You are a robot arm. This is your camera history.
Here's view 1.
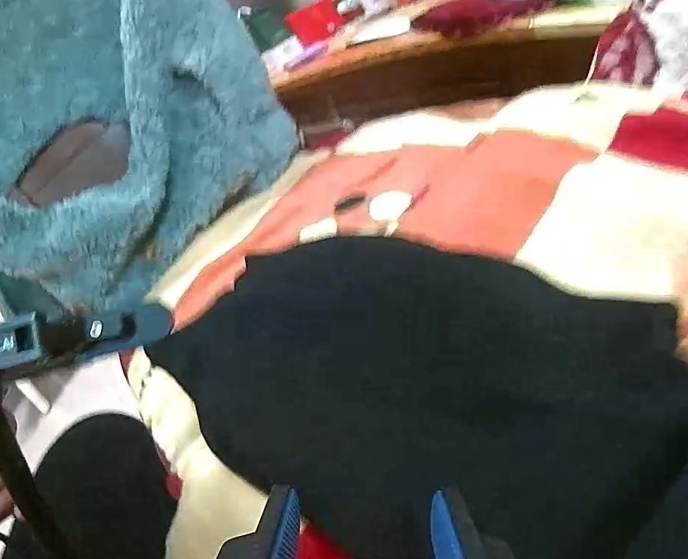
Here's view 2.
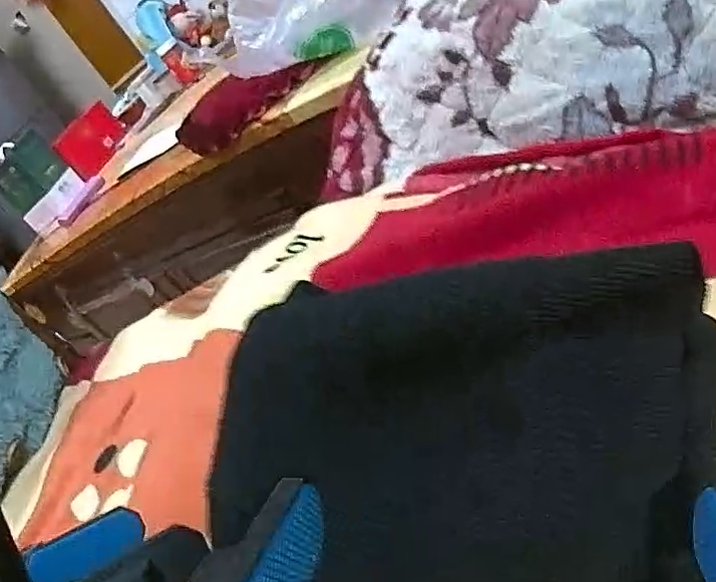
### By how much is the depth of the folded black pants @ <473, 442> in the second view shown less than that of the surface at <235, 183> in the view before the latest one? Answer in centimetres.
29.6cm

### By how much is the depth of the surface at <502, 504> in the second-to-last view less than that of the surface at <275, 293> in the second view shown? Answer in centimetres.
27.7cm

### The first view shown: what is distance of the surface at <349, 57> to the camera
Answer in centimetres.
100.0cm

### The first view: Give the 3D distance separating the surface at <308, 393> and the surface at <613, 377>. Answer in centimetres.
13.0cm

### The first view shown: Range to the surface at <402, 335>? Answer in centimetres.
19.6cm

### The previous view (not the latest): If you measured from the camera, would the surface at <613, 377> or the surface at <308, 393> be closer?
the surface at <613, 377>

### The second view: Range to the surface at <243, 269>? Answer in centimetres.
46.3cm

